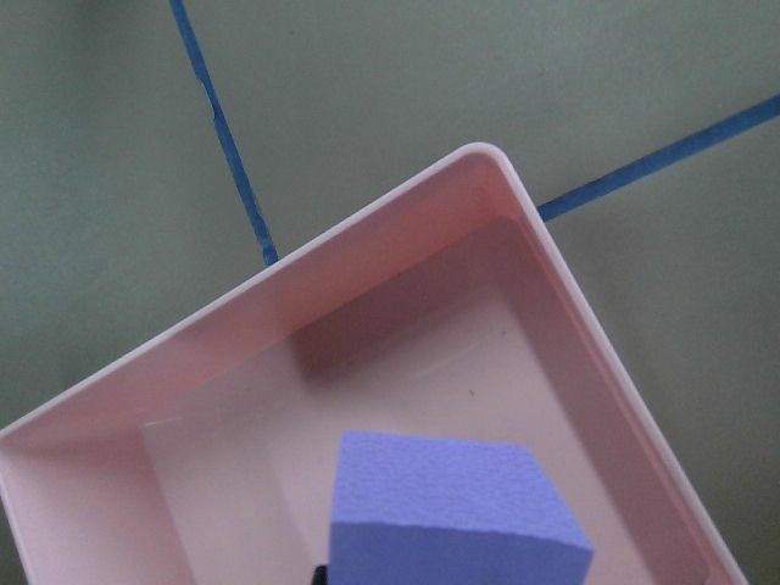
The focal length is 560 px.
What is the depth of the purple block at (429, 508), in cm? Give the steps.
Real size ≈ 4.8 cm
Edge pixels: (333, 508), (567, 508)
Size in pixels = 567 - 333 = 234 px
Depth = focal length · real size / size in pixels = 560 · 4.8 / 234 = 11.5 cm
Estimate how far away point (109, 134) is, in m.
0.433
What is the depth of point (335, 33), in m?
0.373
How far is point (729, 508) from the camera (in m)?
0.287
